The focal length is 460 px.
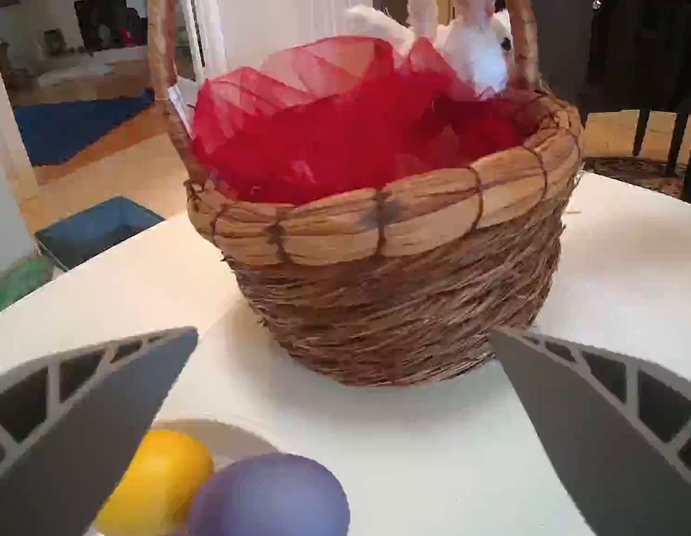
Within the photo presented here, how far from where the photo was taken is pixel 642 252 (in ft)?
1.201

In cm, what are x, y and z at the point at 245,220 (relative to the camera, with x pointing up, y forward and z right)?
(2.0, 20.2, -4.5)

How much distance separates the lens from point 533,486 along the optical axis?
221 millimetres

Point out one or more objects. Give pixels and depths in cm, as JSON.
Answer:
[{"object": "small white bunny", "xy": [468, 38], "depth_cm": 26.0}]

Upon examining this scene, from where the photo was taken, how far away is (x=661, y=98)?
3.286ft

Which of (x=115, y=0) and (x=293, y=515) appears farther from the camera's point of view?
(x=115, y=0)

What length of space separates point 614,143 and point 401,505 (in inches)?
112.98

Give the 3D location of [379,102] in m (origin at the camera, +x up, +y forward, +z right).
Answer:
(0.091, 0.244, 0.020)

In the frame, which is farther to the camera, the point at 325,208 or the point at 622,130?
the point at 622,130

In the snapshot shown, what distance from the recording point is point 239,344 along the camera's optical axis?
0.314m

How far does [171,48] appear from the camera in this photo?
0.212 meters

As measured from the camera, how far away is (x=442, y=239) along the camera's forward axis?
0.619 feet

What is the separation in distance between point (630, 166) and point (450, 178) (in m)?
2.530

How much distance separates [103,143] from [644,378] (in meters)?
3.580

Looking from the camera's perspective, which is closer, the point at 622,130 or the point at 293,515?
the point at 293,515

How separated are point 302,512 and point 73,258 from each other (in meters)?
1.609

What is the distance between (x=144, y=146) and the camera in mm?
2944

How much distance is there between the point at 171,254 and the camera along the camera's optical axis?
407 millimetres
